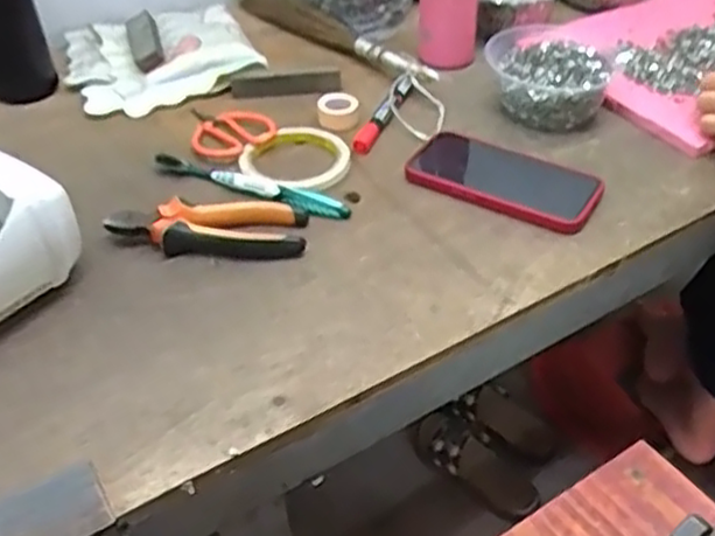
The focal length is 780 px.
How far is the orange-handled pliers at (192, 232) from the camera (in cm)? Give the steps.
Opposite edges: (103, 220), (303, 227)
Actual size across the line of sight ≈ 15.8 cm
Apparent size = √((303 − 103)² + (227 − 220)²) = 200 px
Distance from the camera = focal length × actual size / apparent size = 780 × 15.8 / 200 = 61.6 cm
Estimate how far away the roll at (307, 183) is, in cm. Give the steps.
Opposite edges: (244, 148), (350, 165)
Actual size across the line of sight ≈ 9.8 cm
Apparent size = √((350 − 244)² + (165 − 148)²) = 107 px
Distance from the camera = focal length × actual size / apparent size = 780 × 9.8 / 107 = 71.4 cm
